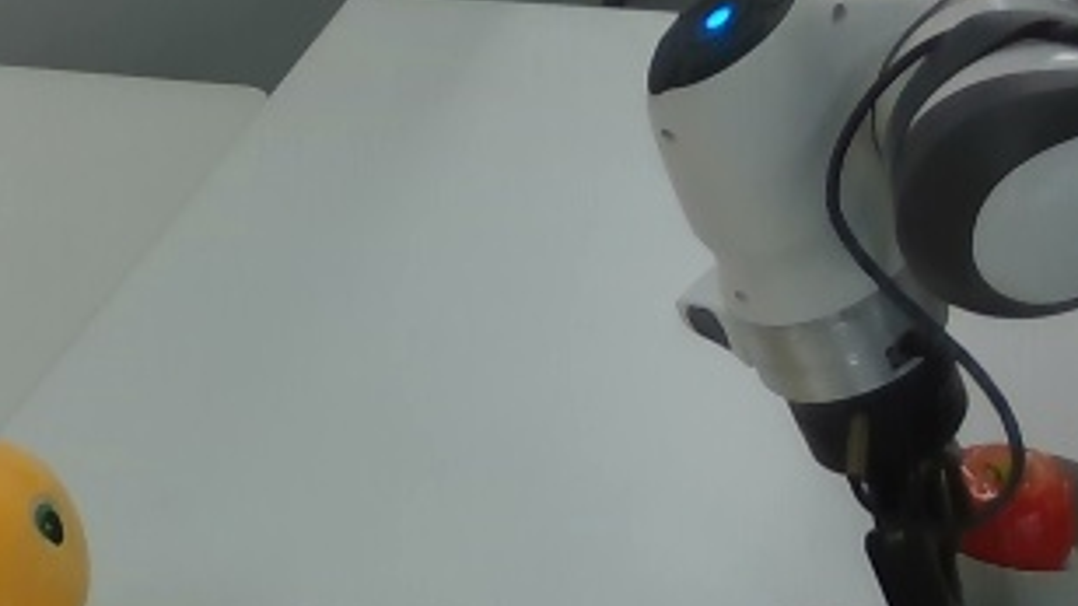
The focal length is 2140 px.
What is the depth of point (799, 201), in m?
0.882
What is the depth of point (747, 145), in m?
0.869
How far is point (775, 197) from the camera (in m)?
0.881
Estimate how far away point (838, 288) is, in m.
0.910
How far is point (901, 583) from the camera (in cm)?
97.8
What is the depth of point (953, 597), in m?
1.000
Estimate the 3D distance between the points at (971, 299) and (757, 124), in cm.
11.1
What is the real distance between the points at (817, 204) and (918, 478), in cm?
16.7
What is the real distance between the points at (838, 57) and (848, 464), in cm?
20.2
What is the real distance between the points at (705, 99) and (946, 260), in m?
0.120
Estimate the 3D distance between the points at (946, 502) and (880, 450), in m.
0.054
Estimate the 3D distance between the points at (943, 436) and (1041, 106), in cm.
21.9
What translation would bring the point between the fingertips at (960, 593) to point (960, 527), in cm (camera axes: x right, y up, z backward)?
0.9, 3.4, -2.6
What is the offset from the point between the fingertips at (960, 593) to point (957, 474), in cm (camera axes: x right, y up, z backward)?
0.1, 6.0, -0.8
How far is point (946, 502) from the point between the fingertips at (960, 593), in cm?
8.8
